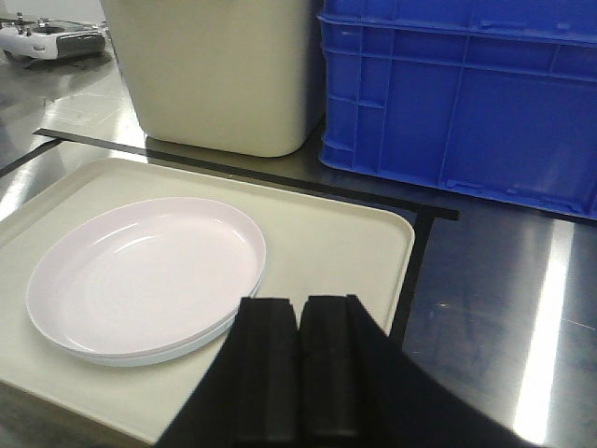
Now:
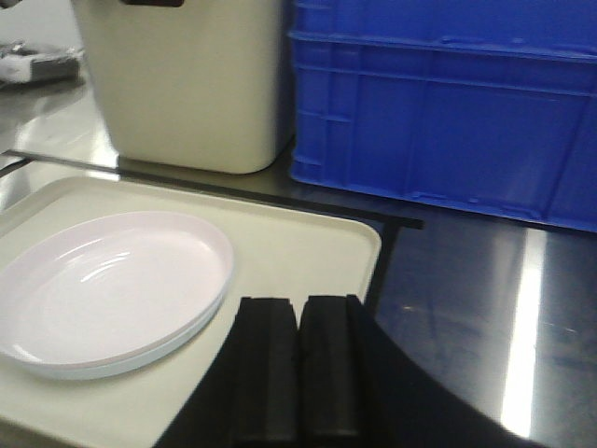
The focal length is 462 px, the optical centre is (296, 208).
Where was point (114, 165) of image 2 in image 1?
[144, 147]
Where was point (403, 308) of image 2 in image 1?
[439, 305]
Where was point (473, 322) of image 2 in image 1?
[509, 322]
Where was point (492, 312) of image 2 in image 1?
[529, 310]
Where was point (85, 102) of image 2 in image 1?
[111, 79]
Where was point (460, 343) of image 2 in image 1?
[496, 341]
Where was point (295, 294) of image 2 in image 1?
[328, 286]
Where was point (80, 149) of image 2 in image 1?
[110, 129]
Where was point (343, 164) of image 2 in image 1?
[376, 151]
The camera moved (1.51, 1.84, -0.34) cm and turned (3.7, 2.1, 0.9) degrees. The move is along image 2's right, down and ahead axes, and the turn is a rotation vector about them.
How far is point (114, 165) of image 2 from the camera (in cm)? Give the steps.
Same point in image 1: (144, 147)
Lens distortion: small
With the camera's turn undone = (144, 147) rotated by (-3.7, -2.1, -0.9) degrees = (125, 179)
Parallax in y = 179 - 165 = 14 px
Pixels from centre = 179 - 208 = -29 px
Depth = (focal length * move down - pixels from centre * move ahead) / parallax = (462 * 1.84 - (-29) * (-0.34)) / 14 = (850.08 - 9.86) / 14 = 840.22 / 14 = 60.0 cm
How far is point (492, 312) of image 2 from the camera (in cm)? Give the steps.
Same point in image 1: (529, 310)
Lens distortion: small
With the camera's turn undone = (529, 310) rotated by (-3.7, -2.1, -0.9) degrees = (513, 336)
Parallax in y = 336 - 312 = 24 px
Pixels from centre = 336 - 208 = 128 px
Depth = (focal length * move down - pixels from centre * move ahead) / parallax = (462 * 1.84 - 128 * (-0.34)) / 24 = (850.08 - (-43.52)) / 24 = 893.6 / 24 = 37.2 cm
